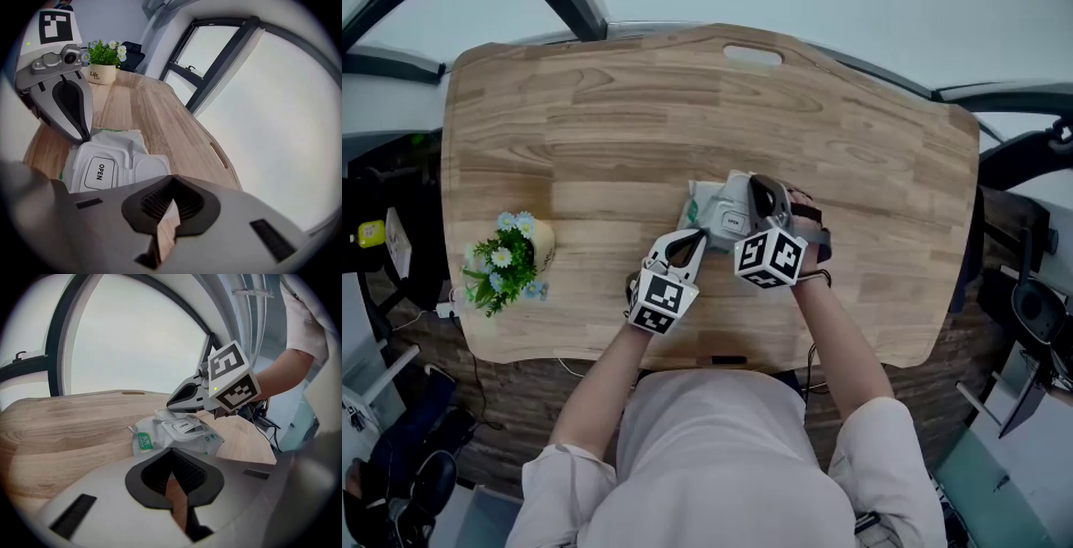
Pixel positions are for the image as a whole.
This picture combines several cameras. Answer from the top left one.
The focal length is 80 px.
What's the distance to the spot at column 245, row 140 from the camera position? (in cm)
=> 47 centimetres
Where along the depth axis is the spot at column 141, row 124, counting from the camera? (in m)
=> 0.20 metres
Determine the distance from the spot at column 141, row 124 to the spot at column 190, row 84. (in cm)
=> 82 centimetres
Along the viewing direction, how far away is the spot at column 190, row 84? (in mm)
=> 766 millimetres
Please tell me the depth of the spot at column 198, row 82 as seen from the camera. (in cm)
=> 67 centimetres
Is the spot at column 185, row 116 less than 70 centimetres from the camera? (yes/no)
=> Yes
